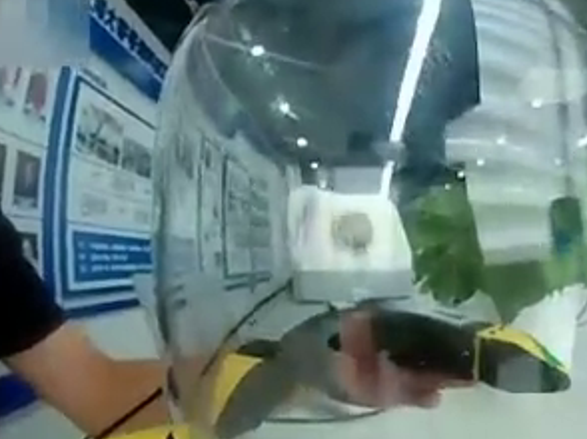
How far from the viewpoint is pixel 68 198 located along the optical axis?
1.989m

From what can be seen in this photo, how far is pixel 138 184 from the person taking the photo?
273.6 centimetres

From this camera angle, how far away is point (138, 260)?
2677 mm

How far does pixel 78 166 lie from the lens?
208.1 centimetres

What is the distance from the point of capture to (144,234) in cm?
278.5

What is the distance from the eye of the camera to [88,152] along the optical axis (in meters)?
2.170

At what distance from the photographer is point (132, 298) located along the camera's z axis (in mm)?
2542

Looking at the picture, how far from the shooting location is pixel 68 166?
6.523ft

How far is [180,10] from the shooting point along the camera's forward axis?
2983 mm
